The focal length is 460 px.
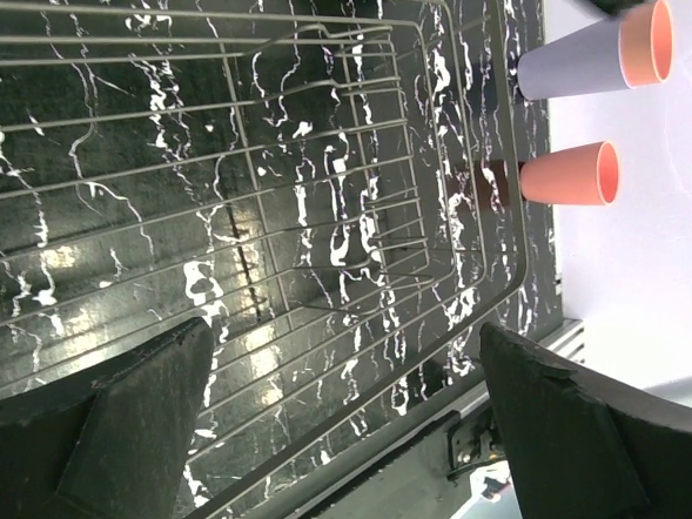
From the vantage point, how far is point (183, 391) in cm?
12.2

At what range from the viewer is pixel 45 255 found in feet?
0.843

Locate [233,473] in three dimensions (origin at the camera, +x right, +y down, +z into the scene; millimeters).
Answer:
(-85, 161, 340)

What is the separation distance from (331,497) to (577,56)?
55.5 centimetres

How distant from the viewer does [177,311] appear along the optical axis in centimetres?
30.9

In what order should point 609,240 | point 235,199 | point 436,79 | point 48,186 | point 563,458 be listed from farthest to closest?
point 609,240, point 436,79, point 235,199, point 48,186, point 563,458

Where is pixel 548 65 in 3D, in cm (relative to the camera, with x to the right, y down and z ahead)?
(25.4, -24.4, 57.1)

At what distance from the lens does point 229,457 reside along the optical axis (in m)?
0.338

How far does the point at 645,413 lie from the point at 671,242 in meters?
0.741

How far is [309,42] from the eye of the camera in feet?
1.221

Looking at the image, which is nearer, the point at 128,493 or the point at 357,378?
the point at 128,493

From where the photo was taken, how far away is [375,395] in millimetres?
274

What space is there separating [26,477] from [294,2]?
15.01 inches

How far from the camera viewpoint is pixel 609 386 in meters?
0.090

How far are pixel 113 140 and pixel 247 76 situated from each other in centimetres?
11.0

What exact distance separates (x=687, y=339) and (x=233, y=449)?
69.8 cm

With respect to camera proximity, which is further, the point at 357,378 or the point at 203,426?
the point at 357,378

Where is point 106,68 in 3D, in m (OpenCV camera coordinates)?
(-0.143, -0.114, 0.276)

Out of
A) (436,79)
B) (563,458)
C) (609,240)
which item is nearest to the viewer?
(563,458)

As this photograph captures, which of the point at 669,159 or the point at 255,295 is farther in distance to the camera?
the point at 669,159

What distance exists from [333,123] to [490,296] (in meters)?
0.314

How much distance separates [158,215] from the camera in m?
0.298

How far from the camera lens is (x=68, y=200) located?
264 mm
